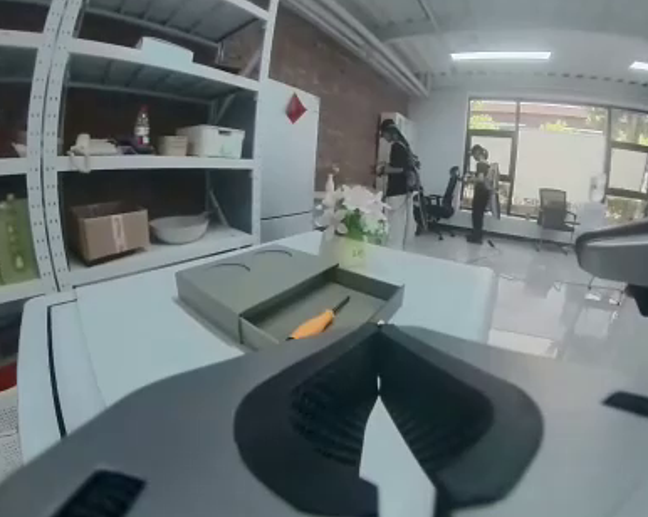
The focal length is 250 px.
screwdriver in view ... yes
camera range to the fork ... no fork in view
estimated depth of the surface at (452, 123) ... 3.75 m
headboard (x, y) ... no headboard in this image
